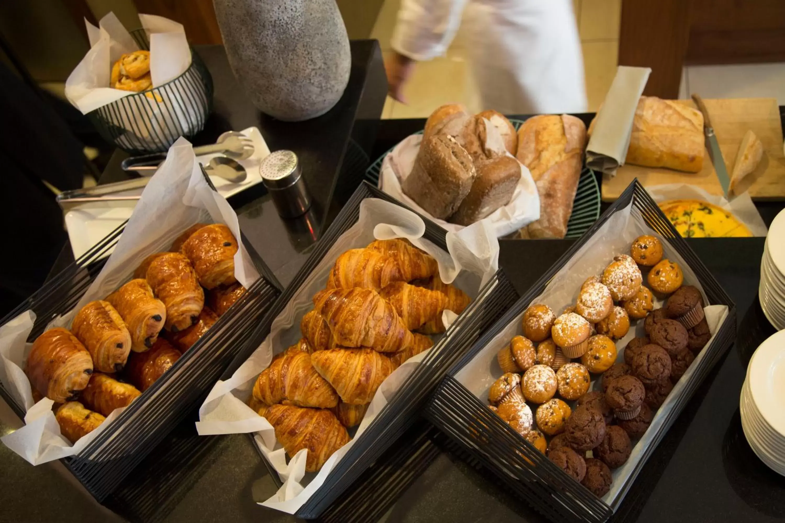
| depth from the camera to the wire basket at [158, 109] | 142 centimeters |
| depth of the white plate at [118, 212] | 140 centimeters |
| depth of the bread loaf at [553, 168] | 141 centimeters |
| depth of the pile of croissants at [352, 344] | 103 centimeters |
